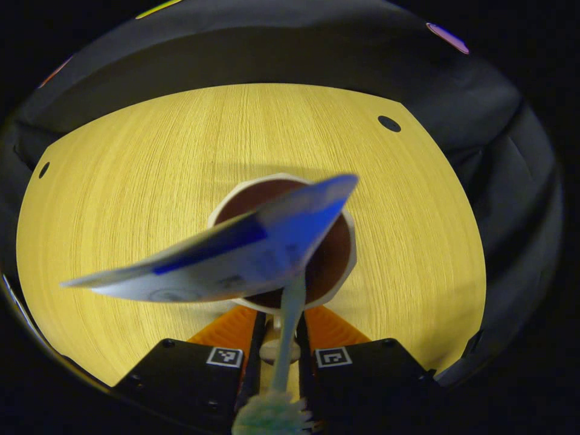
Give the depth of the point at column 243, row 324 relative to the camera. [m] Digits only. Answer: 0.090
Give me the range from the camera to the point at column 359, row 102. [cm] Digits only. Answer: 31.8
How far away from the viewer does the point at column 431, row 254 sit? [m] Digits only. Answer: 0.209
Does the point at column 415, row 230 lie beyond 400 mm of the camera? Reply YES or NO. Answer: NO
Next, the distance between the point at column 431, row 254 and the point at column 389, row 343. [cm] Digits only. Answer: 20.9
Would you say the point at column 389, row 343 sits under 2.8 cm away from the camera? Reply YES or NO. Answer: NO
